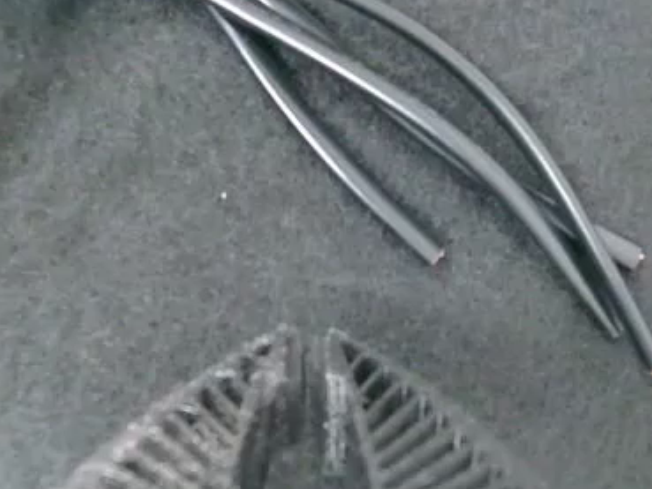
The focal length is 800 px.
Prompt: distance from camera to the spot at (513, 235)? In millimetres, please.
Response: 138

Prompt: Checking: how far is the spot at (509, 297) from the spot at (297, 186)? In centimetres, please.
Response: 4.1

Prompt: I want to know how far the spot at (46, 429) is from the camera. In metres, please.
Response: 0.131

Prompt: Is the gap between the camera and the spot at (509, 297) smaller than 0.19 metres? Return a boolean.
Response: true

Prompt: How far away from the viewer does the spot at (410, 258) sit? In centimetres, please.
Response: 13.7

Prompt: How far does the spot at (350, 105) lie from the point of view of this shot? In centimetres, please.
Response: 13.9

